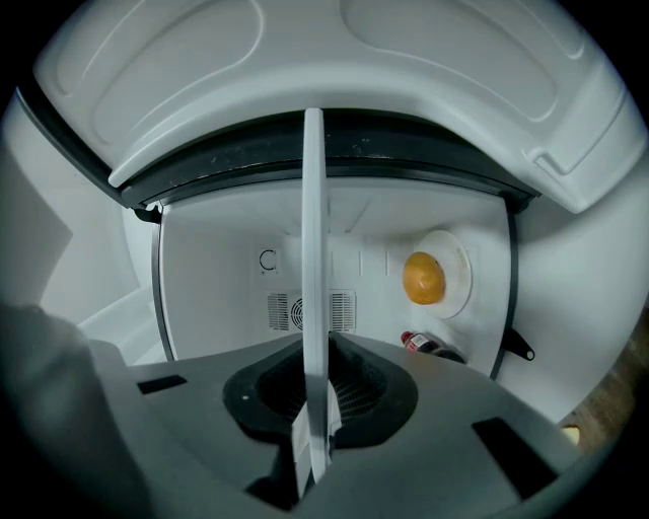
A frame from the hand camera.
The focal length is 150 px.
1. depth of the spot at (320, 390)
Report lengths in cm.
Around 6.9 centimetres
2. Give the depth of the spot at (213, 317) relative to the camera. Report lengths in cm.
Around 20.6 centimetres
3. Please give distance of the spot at (349, 290) from the spot at (320, 390). Report lengths in cm.
Around 21.3 centimetres
4. does the camera sit more than 20 centimetres from the spot at (349, 290)
Write 1 for yes and 0 for no.
1
5. Estimate the true distance between the spot at (213, 317) and the spot at (234, 345). Report lengths in cm.
Around 6.7 centimetres
